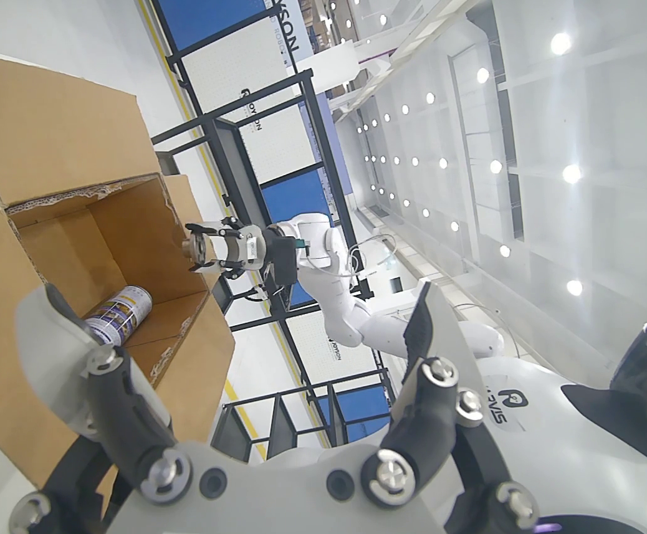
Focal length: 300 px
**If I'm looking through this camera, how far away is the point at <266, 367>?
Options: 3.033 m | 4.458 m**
3.033 m

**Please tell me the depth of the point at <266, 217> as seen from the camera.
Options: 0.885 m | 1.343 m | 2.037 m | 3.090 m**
1.343 m

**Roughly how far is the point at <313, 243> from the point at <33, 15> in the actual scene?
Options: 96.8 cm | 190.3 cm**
190.3 cm

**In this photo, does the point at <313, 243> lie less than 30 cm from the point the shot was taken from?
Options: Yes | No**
No

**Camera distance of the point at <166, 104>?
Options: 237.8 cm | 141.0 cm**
237.8 cm

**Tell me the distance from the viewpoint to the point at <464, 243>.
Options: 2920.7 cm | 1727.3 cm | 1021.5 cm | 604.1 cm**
604.1 cm

